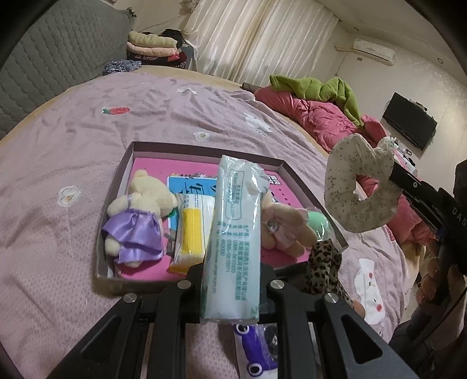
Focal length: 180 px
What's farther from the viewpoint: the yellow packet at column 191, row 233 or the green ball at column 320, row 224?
green ball
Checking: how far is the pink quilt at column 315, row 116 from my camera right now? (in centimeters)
82
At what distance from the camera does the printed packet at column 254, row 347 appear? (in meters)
0.11
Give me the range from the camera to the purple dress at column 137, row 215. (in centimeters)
14
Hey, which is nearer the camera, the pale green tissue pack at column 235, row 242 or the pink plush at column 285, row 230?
pale green tissue pack
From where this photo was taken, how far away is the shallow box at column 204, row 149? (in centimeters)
30
